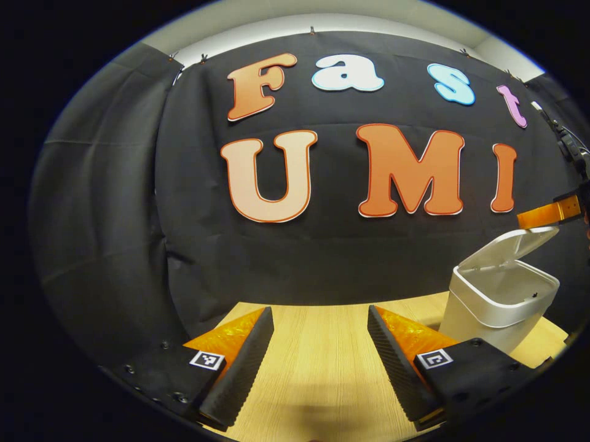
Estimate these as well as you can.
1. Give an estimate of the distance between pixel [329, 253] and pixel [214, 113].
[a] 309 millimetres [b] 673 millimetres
[b]
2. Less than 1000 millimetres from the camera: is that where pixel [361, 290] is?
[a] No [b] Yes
[b]
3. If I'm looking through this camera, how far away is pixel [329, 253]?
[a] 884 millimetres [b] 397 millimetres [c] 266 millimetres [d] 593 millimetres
[d]
